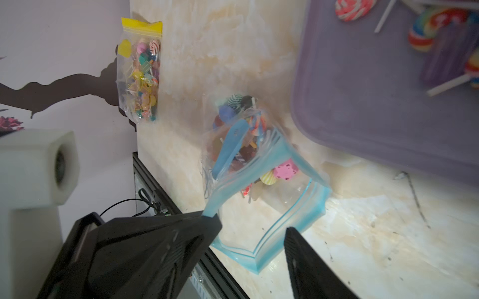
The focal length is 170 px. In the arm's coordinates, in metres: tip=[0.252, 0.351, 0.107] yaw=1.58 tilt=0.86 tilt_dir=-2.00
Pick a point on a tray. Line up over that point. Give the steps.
Tray: pixel (363, 90)
Spot straight below the gripper: (307, 191)
Error right in the picture ≈ 0.036 m
Error up in the picture ≈ 0.083 m
Picture right, in the arm's axes = (cos(yaw), sin(yaw)) = (cos(1.58), sin(1.58)) = (-0.009, 1.000)
Picture up, in the arm's axes = (-sin(yaw), cos(yaw)) = (-1.000, -0.009)
Move = error right × picture right + error up × picture up = 0.036 × (-0.009, 1.000) + 0.083 × (-1.000, -0.009) = (-0.083, 0.035) m
Target = tip + move = (0.252, 0.351) + (-0.083, 0.035) = (0.169, 0.386) m
Distance to move = √((-0.083)² + 0.035²) = 0.090 m
Already lined up (within 0.02 m)? 0.090 ≥ 0.02, so no
